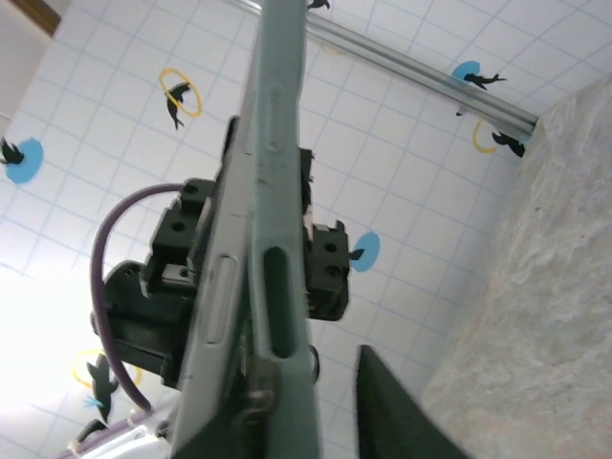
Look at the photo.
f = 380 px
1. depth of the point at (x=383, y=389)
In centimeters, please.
6.9 centimeters
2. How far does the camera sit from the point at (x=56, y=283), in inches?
28.4 inches
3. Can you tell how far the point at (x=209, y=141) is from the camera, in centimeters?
74.7 centimeters
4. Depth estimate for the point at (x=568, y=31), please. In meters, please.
0.528 meters
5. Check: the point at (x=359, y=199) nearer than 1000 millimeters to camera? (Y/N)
Y
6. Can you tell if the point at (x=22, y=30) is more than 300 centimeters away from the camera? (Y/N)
N
